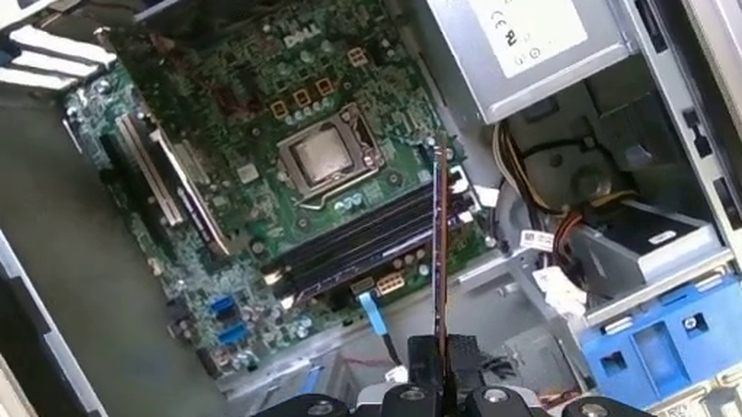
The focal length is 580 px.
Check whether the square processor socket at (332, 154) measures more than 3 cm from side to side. yes
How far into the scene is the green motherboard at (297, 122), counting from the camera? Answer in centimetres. The camera is 41.8 cm from the green motherboard at (297, 122).
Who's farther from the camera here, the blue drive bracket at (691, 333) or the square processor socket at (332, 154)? The square processor socket is further.
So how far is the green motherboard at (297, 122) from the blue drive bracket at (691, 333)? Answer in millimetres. Looks like 285 mm.
